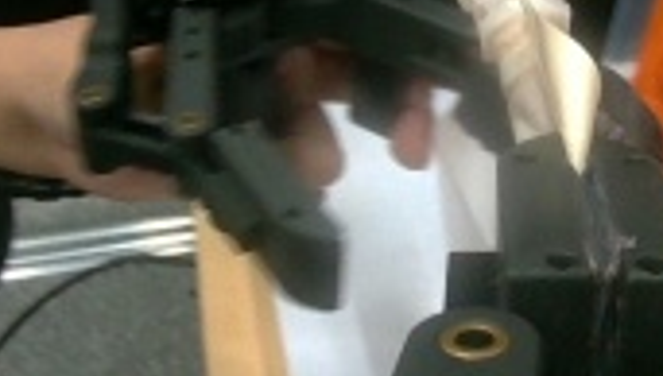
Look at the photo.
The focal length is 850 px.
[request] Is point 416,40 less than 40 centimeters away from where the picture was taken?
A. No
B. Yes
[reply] B
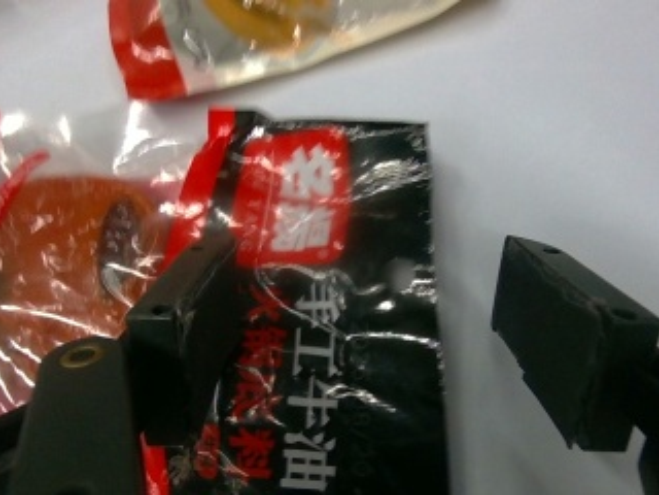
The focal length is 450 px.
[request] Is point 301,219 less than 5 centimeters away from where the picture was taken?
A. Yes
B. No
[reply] B
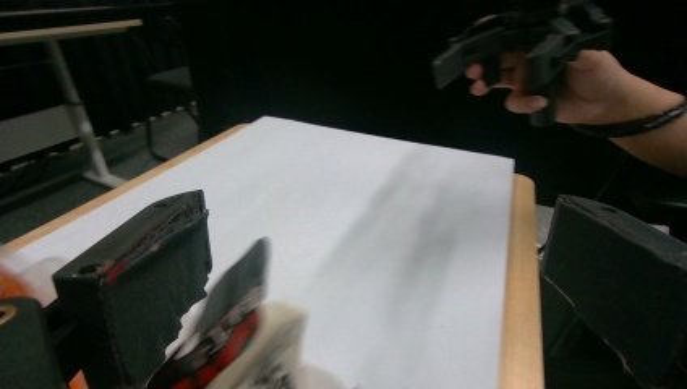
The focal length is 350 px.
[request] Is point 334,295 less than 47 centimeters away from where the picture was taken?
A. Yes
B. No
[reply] A
